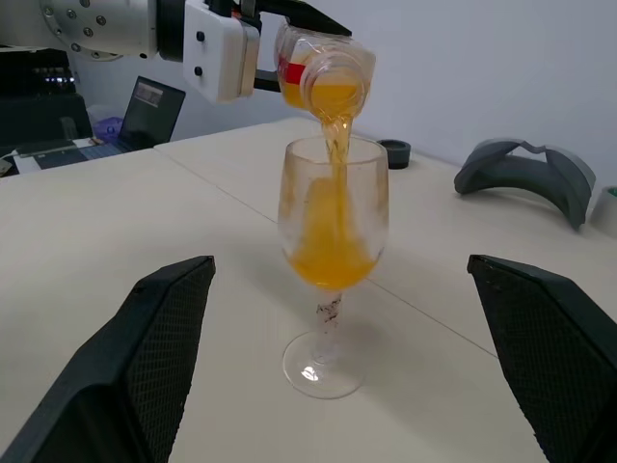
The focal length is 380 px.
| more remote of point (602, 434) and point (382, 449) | point (382, 449) |
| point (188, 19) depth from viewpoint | 24.1 cm |
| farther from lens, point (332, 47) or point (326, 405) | point (326, 405) |
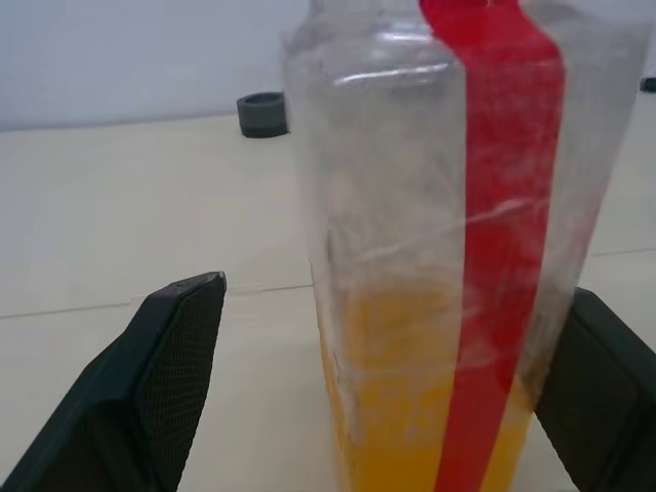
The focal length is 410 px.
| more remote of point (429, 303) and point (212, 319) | point (212, 319) |
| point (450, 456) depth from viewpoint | 7.3 cm |
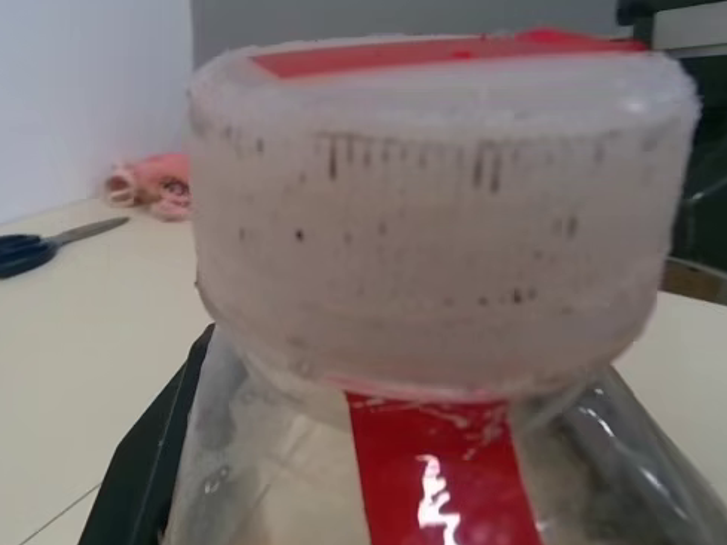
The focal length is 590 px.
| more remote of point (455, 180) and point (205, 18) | point (205, 18) |
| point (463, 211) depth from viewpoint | 7.4 cm |
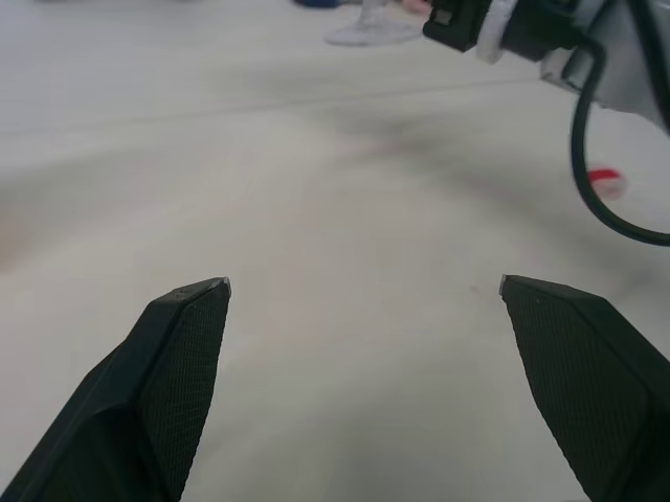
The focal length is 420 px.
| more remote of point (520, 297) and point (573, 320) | point (520, 297) |
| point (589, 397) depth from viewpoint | 6.9 cm |
